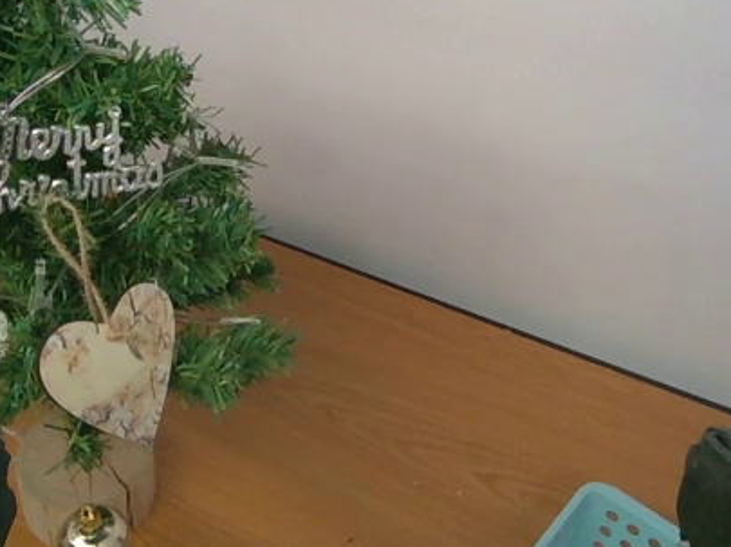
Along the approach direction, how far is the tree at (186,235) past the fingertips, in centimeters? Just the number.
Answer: 24
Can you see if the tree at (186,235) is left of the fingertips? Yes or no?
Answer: yes
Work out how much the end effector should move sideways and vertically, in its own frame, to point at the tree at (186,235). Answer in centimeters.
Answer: 8 left, 11 down
